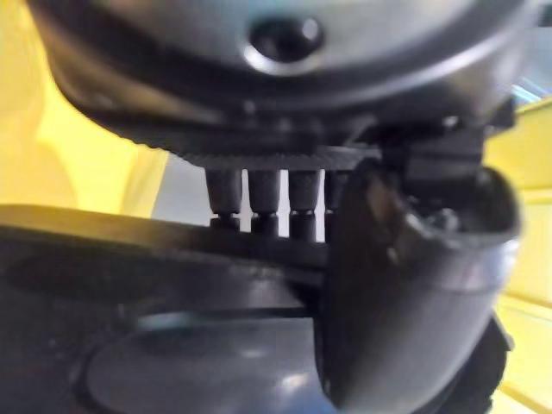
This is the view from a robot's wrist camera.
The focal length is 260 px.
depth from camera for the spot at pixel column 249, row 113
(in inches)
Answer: ~1.9 inches
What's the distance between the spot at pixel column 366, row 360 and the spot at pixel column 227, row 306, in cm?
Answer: ~4.1 centimetres
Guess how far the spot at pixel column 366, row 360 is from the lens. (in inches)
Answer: ~2.4 inches
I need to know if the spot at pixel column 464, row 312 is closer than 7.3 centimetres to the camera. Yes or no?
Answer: yes
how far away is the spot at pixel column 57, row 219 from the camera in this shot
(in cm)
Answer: ~8.1 centimetres
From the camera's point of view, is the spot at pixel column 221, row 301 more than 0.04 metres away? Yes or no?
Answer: yes
